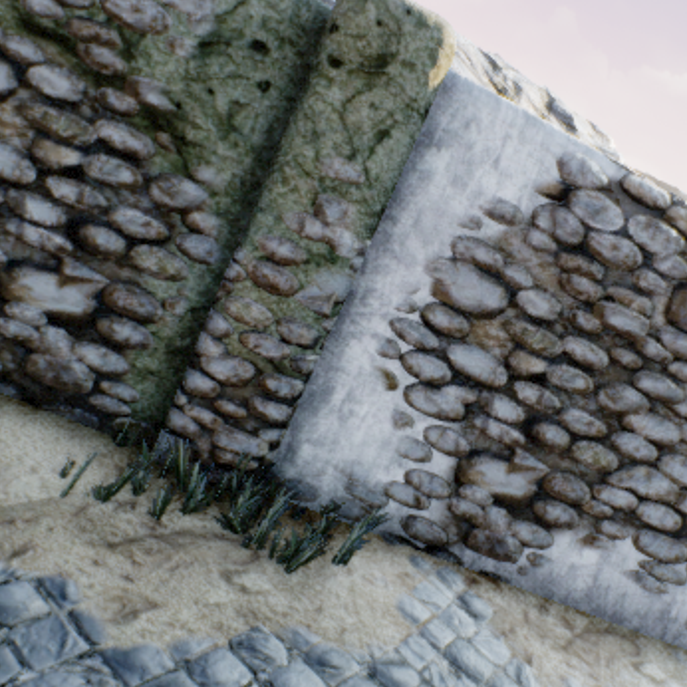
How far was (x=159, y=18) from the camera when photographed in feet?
12.6

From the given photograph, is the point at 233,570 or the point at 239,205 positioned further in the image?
the point at 239,205

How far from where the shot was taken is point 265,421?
4245 mm

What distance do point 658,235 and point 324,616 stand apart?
3076 millimetres

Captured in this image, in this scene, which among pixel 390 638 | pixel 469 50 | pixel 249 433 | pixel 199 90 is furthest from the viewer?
pixel 469 50

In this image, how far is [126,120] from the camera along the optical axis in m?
4.00

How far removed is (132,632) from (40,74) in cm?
308

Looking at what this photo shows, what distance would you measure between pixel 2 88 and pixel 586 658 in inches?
197

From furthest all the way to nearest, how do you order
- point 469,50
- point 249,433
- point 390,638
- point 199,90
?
point 469,50
point 249,433
point 199,90
point 390,638

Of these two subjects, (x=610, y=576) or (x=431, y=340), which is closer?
(x=431, y=340)

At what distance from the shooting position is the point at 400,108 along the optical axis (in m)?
3.68

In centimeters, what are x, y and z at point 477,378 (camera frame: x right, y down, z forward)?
(92, 23, 420)

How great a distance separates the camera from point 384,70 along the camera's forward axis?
11.9ft

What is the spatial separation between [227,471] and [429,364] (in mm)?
1483

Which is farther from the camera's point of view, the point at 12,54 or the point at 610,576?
the point at 610,576

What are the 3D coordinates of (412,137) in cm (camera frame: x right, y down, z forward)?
(43, -124, 377)

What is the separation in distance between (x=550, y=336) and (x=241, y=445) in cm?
215

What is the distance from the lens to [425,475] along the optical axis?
4399 millimetres

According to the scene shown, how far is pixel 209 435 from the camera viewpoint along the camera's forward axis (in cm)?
430

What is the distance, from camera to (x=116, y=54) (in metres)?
3.91

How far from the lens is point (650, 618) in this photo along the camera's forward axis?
14.9ft

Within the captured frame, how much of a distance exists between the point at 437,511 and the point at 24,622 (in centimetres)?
248

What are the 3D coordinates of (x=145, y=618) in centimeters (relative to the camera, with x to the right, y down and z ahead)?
(-86, 125, 317)
